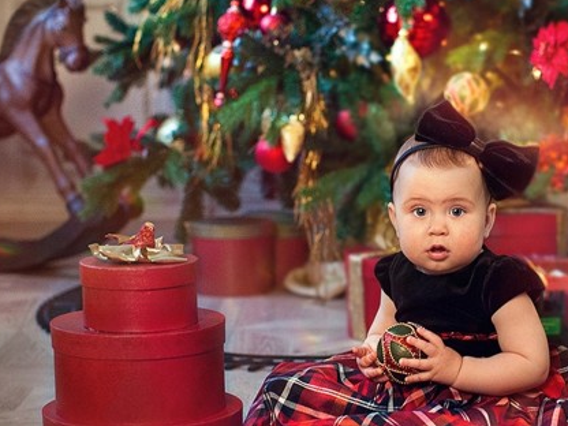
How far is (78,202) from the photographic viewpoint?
3273mm

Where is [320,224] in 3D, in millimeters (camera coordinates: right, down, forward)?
(86, 27, 2714)

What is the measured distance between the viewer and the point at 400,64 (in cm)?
237

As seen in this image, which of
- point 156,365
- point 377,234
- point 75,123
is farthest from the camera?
point 75,123

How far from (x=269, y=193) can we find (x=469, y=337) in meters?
1.69

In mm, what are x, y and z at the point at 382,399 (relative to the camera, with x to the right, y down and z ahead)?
(134, 252, 1559)

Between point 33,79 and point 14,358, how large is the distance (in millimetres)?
1224

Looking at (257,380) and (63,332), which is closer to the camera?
(63,332)

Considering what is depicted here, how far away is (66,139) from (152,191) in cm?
69

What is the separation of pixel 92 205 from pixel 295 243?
0.55 metres

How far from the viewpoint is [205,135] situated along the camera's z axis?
2763 mm

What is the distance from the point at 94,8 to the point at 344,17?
170 cm

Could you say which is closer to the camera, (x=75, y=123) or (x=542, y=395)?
(x=542, y=395)

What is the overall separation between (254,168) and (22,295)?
0.75m

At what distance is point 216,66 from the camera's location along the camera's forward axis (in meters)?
2.73

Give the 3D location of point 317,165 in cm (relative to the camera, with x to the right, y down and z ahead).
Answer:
(8, -11, 275)

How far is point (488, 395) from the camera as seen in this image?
1.51 m

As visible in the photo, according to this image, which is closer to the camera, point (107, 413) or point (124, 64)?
point (107, 413)

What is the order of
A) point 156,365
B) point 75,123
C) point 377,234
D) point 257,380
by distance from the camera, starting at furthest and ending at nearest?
1. point 75,123
2. point 377,234
3. point 257,380
4. point 156,365

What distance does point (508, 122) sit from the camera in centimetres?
255

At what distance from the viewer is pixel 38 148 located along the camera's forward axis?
11.0 ft

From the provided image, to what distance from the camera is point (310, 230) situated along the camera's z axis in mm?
2780

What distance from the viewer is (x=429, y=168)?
1.49 meters
